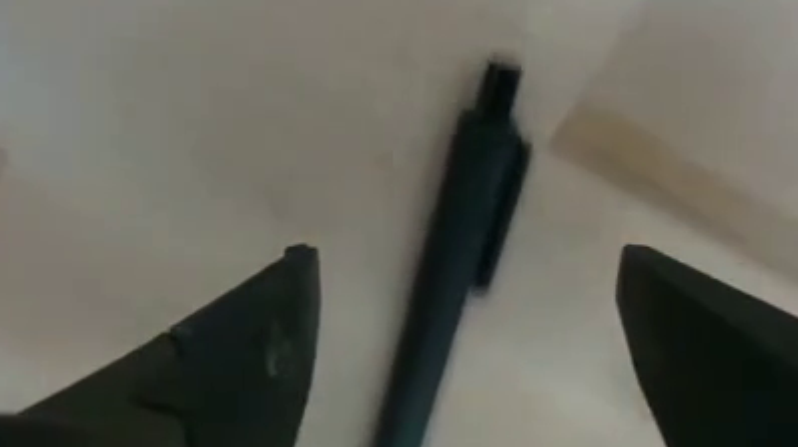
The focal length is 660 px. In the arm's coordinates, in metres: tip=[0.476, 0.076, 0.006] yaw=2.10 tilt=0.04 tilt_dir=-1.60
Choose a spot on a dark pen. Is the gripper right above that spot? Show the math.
Dark pen: pixel (446, 285)
Spot straight below the gripper: (482, 257)
Gap right in the image ≈ -0.006 m
Gap up in the image ≈ -0.007 m
Image right, in the arm's axes = (cos(yaw), sin(yaw)) = (cos(2.10), sin(2.10)) = (-0.505, 0.863)
Image up, in the arm's axes = (-sin(yaw), cos(yaw)) = (-0.863, -0.505)
Move = gap right × image right + gap up × image up = -0.006 × (-0.505, 0.863) + (-0.007) × (-0.863, -0.505) = (0.009, -0.002) m
New position = tip + move = (0.476, 0.076) + (0.009, -0.002) = (0.485, 0.074) m
Length of the move = √(0.009² + (-0.002)²) = 0.009 m
Lined up (within 0.02 m)? 0.009 < 0.02, so yes
